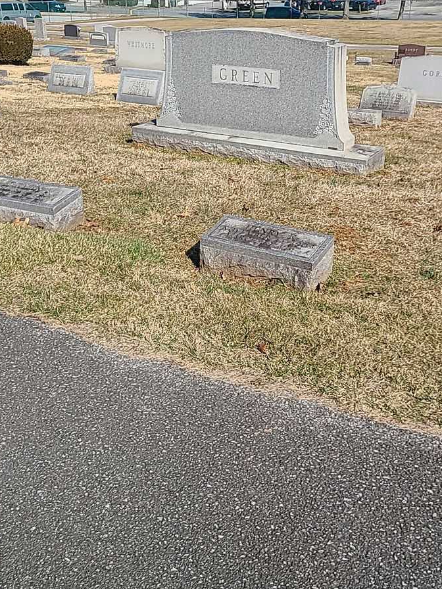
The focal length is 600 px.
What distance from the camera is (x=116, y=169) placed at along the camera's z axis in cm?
820

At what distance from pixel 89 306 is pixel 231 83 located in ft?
16.2

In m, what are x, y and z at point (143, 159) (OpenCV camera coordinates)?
(-1.12, -1.97, 8.69)

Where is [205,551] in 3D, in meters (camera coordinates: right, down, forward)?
(-0.07, 1.11, 2.62)

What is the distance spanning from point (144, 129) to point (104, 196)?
2569mm

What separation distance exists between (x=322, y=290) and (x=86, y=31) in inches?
1305

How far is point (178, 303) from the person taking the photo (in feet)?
15.2

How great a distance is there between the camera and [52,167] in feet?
27.3

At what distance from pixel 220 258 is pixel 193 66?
15.6 feet

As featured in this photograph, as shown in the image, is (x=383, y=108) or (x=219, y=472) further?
(x=383, y=108)

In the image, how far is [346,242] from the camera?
19.3 feet

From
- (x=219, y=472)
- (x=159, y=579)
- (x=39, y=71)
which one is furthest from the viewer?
(x=39, y=71)

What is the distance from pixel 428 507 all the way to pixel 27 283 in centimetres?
350

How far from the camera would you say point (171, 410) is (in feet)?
11.5

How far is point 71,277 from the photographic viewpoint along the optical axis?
16.5ft

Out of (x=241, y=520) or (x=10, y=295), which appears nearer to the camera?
(x=241, y=520)

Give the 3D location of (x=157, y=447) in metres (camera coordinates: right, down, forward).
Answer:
(-0.34, 0.81, 3.22)

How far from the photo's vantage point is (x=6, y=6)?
36.4 m

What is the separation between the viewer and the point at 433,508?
9.31ft

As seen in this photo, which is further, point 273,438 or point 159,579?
point 273,438

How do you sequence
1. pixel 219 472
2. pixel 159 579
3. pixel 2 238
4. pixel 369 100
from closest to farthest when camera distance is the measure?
pixel 159 579, pixel 219 472, pixel 2 238, pixel 369 100

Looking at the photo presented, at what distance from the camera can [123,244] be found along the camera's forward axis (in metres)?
5.71

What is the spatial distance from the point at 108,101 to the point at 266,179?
729cm
